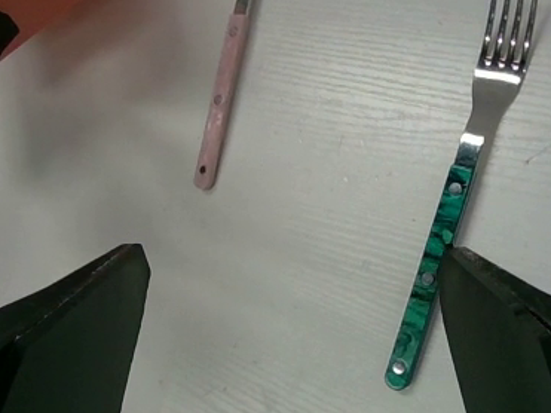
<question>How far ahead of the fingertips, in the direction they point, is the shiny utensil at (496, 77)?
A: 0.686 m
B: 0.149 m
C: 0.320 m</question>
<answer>B</answer>
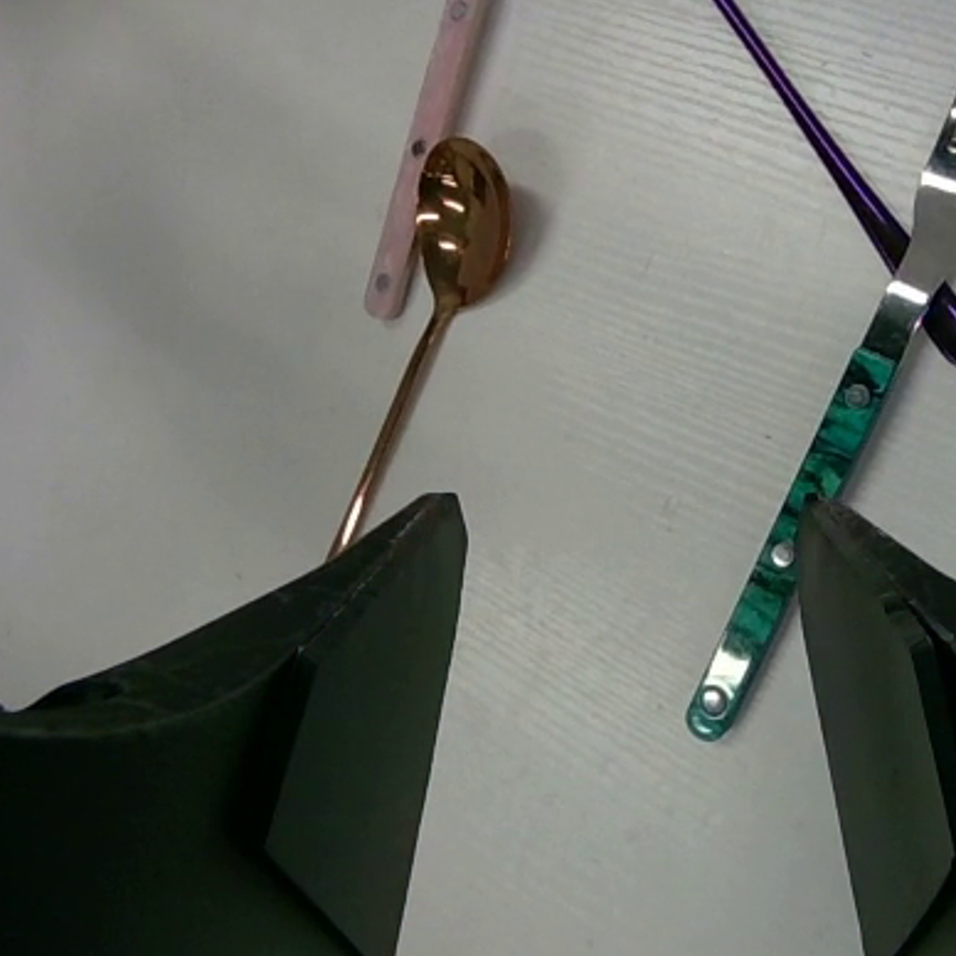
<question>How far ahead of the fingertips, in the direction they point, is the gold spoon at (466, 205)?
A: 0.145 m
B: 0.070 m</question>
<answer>A</answer>
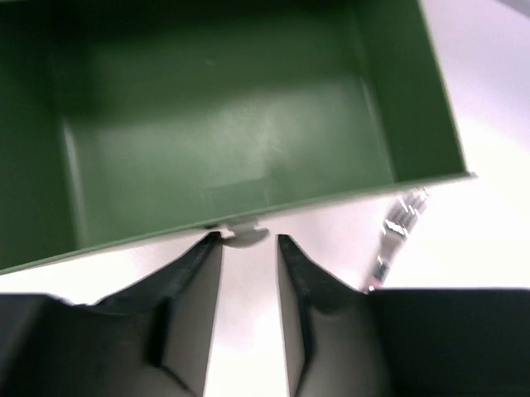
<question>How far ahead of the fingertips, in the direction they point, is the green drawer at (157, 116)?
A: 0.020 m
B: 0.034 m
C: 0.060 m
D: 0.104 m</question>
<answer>C</answer>
